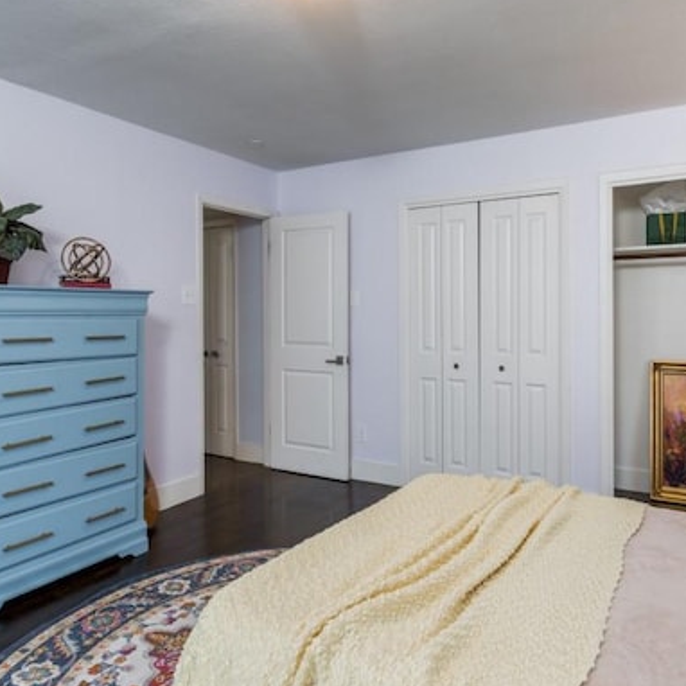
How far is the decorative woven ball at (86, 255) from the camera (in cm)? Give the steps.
Edge pixels: (60, 258), (111, 258)
Real size ≈ 28.1 cm
Size in pixels = 111 − 60 = 51 px
Focal length ≈ 580 px
Distance from the camera = focal length × real size ÷ size in pixels = 580 × 28.1 ÷ 51 = 319.6 cm
